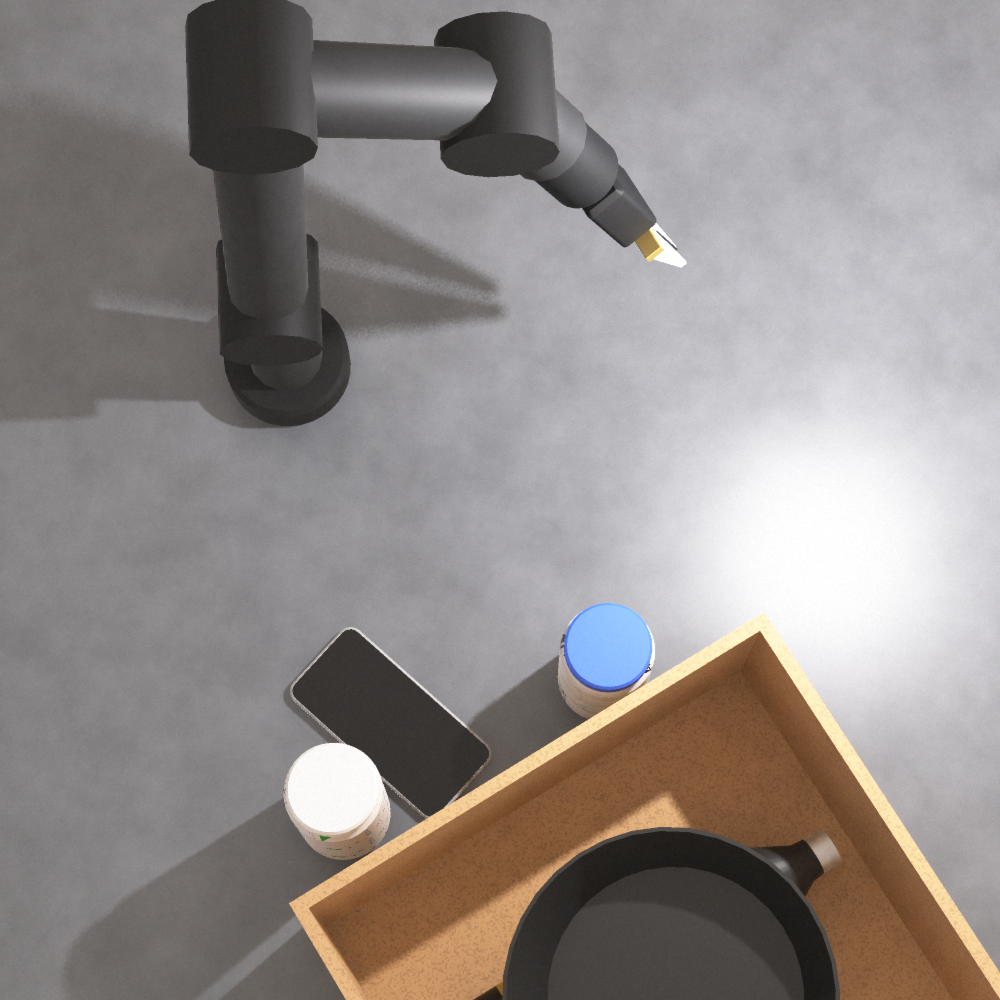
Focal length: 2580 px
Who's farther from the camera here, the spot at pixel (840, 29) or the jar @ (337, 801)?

The spot at pixel (840, 29).

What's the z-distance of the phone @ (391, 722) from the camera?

Approx. 2.02 meters.

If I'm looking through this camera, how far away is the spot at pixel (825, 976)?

Approx. 1.82 meters.

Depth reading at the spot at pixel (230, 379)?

Approx. 2.06 meters.

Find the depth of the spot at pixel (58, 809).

Approx. 2.01 meters.

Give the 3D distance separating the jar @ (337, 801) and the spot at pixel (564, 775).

Approx. 0.21 meters.

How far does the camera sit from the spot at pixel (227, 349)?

Approx. 1.90 meters.

